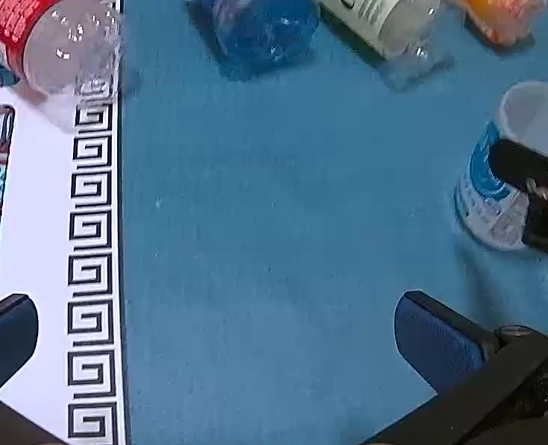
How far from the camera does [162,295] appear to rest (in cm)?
25.7

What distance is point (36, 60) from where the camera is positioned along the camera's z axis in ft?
0.881

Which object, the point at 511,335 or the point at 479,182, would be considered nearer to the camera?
the point at 511,335

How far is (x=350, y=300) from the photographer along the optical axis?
270 mm

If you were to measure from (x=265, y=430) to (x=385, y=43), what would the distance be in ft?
0.776

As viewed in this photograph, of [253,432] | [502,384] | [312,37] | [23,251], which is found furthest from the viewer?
[312,37]

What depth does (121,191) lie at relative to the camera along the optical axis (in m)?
0.282

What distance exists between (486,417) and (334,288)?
0.199 metres

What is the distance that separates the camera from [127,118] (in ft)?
1.005

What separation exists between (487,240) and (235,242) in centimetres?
13.6

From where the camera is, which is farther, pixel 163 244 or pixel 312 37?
pixel 312 37

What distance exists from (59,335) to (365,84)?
235 millimetres

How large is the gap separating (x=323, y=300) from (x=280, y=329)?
0.026 m

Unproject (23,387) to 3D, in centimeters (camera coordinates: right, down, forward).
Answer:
(-10.9, 7.6, 22.3)

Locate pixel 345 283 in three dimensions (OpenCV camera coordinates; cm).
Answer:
(3.6, 3.1, 27.5)

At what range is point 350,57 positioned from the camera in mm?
356

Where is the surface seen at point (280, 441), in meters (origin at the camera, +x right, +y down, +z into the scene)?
(0.004, 0.096, 0.231)

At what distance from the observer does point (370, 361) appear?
25.5 cm

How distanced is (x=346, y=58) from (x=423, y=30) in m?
0.055

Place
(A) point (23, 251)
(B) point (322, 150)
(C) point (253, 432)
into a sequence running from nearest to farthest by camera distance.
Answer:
(C) point (253, 432) < (A) point (23, 251) < (B) point (322, 150)

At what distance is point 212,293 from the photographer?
262mm

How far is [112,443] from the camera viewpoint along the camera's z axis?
21.8cm
